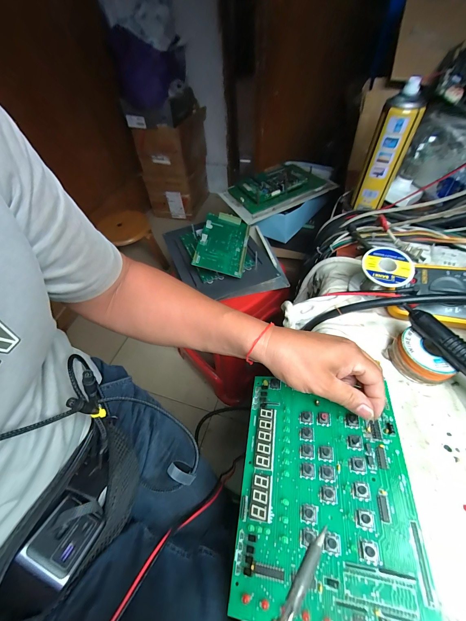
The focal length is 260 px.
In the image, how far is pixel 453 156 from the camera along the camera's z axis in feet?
1.707

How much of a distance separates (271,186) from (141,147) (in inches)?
37.04

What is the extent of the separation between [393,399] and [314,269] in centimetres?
27.2

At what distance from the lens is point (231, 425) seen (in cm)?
90.7

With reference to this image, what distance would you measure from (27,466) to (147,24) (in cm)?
146.6

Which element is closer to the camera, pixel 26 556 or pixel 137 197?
pixel 26 556

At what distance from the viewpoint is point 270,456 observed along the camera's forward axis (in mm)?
279

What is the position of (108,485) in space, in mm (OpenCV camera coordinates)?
(-134, 188, 276)

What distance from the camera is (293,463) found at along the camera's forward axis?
10.82 inches

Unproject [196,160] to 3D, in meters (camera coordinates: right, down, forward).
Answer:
(-0.217, -0.892, 1.529)

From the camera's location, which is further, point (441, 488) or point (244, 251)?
point (244, 251)

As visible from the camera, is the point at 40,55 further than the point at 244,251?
Yes

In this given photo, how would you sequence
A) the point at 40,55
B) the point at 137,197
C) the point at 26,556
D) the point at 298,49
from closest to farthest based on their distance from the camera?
the point at 26,556
the point at 298,49
the point at 40,55
the point at 137,197

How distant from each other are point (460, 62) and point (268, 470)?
34.06 inches

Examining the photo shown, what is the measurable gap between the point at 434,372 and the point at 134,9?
151.6cm

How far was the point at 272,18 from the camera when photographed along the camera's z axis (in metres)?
0.718

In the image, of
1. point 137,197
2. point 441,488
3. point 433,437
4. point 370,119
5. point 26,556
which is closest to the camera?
point 26,556

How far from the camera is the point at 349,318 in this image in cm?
37.3

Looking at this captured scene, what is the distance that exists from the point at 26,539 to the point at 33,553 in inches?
0.51

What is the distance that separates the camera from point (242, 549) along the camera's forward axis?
240 millimetres

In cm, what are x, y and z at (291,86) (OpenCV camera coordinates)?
(20.1, -76.5, 87.6)

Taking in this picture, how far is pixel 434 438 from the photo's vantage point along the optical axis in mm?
277

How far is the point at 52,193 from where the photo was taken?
0.206m
